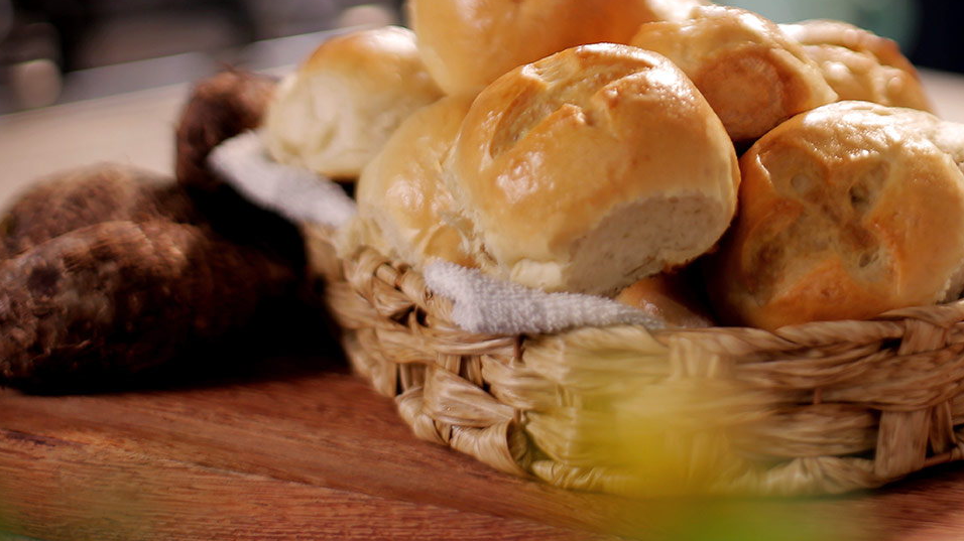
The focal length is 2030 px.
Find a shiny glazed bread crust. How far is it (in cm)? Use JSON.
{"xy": [846, 221], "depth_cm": 62.8}
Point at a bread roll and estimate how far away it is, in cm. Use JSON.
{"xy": [591, 170], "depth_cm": 61.0}
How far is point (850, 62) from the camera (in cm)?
71.3
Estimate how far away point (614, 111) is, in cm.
61.4
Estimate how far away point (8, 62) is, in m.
1.235
